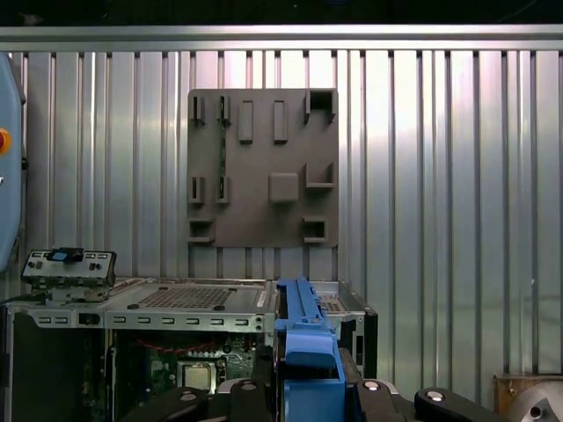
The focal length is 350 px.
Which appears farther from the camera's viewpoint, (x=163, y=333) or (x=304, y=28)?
(x=304, y=28)

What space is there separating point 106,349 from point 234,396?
17.18 inches

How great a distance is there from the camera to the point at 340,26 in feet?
1.59

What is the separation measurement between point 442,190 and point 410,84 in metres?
0.15

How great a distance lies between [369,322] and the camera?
12.19 inches

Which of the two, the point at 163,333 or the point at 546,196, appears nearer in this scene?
the point at 163,333

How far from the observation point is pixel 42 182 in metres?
0.48

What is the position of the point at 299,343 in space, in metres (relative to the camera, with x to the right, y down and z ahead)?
(0.006, 0.044, 0.119)

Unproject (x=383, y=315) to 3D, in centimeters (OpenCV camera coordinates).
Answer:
(14.1, 13.8, 48.0)

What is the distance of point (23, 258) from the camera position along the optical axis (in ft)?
1.58

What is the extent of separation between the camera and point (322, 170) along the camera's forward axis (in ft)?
1.55

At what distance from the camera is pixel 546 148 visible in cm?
48.2

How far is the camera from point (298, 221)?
1.558 ft

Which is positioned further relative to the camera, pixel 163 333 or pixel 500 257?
pixel 500 257

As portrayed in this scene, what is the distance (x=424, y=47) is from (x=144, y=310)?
0.49 m

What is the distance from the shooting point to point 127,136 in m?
0.48

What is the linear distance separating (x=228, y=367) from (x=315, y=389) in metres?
0.38
